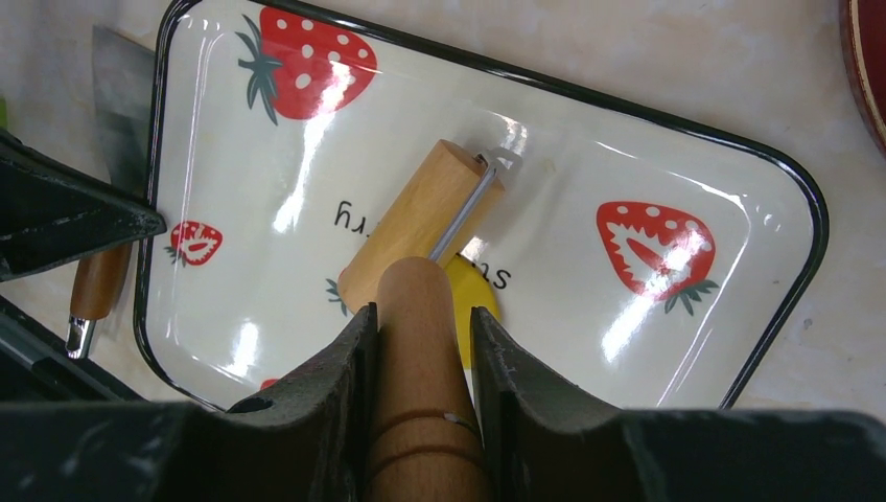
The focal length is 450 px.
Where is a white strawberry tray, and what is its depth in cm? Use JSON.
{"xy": [644, 250], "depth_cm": 22.1}
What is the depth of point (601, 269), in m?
0.229
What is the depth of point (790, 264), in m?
0.206
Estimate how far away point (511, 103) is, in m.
0.220
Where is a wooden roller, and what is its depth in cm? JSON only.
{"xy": [425, 206], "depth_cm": 19.7}
